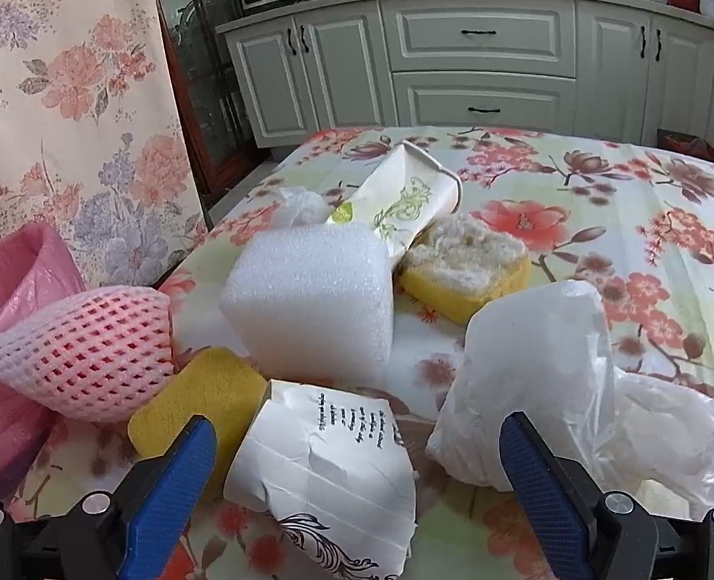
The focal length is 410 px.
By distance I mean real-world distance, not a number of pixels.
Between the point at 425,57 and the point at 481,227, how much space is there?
1478mm

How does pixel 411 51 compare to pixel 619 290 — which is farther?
pixel 411 51

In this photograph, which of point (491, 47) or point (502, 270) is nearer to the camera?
point (502, 270)

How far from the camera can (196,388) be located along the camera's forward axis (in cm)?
17.3

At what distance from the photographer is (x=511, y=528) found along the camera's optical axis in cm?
13.0

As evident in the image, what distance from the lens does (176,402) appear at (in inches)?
6.64

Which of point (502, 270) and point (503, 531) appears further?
point (502, 270)

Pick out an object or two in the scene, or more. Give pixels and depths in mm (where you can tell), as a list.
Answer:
- white plastic bag [542,381]: 114 mm
- printed carton [403,202]: 236 mm
- crumpled paper cup [330,473]: 117 mm
- pink foam fruit net [86,354]
- floral table [687,288]: 196 mm
- white foam block [311,301]: 162 mm

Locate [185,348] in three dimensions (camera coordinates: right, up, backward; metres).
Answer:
(-0.109, -0.036, -0.241)

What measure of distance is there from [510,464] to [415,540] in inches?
2.50

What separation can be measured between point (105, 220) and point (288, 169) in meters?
0.322

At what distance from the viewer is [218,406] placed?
0.165 meters

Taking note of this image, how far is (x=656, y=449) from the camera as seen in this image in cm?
9.4

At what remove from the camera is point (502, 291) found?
19.7 centimetres

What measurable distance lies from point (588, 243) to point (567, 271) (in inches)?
1.45

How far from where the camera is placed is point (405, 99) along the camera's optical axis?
5.087 ft

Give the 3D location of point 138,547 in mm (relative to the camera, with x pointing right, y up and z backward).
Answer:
(-43, -49, -59)

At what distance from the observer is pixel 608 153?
0.338 m
